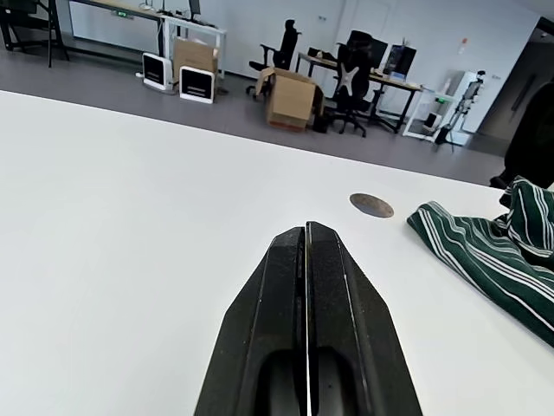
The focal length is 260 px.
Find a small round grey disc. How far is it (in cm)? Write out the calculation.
Location: (371, 205)
Opposite edges: (350, 198), (394, 213)
Apparent size = √((394 - 350)² + (213 - 198)²) = 46 px
True size ≈ 6.1 cm
Depth = focal length · true size / apparent size = 260 · 6.1 / 46 = 34.5 cm
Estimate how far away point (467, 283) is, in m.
0.257
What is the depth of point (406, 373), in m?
0.051
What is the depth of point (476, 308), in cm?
23.1
